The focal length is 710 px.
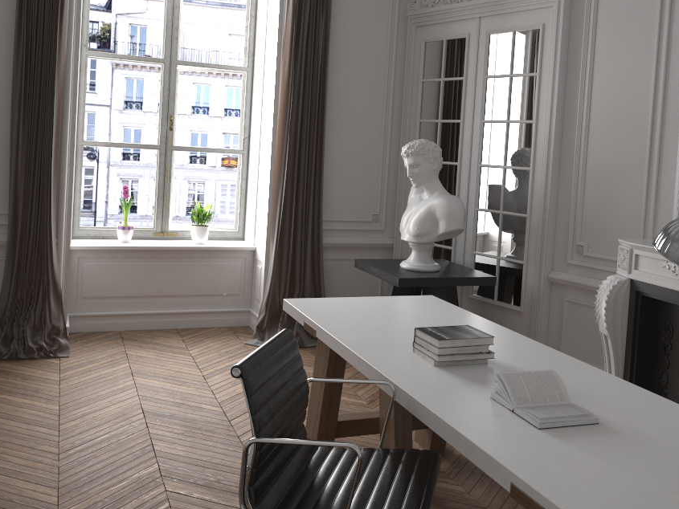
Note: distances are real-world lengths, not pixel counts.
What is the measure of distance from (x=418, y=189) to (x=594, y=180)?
1.22m

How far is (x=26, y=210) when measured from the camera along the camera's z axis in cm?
502

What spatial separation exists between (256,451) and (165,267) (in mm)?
3998

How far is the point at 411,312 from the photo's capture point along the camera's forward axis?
368cm

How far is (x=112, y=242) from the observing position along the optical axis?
5.82 m

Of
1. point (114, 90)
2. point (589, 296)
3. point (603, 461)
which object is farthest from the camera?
point (114, 90)

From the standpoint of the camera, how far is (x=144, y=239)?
610 cm

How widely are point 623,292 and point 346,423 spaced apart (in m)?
1.70

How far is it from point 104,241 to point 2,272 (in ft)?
2.98

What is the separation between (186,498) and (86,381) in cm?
168

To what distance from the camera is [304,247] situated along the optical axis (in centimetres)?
575

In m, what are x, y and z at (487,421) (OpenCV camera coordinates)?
(0.46, 0.51, 2.26)

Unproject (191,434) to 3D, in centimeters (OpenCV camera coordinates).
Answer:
(-78, 95, 391)

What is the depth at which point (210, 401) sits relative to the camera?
14.5 ft

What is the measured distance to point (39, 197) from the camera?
5.06 m

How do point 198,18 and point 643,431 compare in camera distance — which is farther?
point 198,18

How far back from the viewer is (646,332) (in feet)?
13.1

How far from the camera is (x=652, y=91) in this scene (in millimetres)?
4233

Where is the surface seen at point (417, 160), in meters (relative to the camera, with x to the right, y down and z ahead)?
(0.54, -0.65, 4.87)

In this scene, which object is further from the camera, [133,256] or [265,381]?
[133,256]

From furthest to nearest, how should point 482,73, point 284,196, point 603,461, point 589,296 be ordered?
point 284,196 > point 482,73 > point 589,296 > point 603,461

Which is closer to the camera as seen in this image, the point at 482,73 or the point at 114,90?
the point at 482,73

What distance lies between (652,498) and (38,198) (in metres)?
4.47
